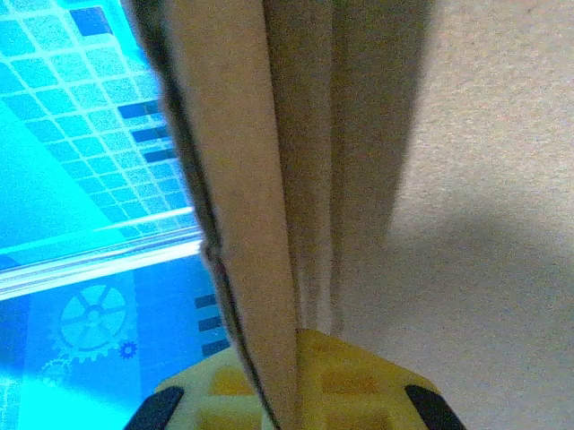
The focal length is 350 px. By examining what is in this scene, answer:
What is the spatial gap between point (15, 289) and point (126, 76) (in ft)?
1.66

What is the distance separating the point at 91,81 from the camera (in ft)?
1.25

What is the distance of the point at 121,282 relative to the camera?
0.67 metres

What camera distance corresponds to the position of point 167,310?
25.24 inches

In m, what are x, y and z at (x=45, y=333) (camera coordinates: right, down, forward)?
(-0.432, 0.205, 0.618)

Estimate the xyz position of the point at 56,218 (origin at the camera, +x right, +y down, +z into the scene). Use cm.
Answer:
(-37.3, -0.1, 56.1)

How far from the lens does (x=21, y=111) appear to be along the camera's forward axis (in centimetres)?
39.1

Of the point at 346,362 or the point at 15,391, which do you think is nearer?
the point at 346,362

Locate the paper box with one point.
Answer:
(238,179)

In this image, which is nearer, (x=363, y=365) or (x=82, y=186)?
(x=363, y=365)

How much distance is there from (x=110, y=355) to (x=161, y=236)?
224 mm

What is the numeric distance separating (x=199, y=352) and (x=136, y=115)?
401mm

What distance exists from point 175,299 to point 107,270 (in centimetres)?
14.8

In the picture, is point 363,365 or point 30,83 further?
point 30,83

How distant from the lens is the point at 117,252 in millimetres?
666

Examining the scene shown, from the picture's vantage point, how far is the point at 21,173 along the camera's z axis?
465 millimetres

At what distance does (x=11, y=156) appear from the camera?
43.9 cm

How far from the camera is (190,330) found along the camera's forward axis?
624 mm
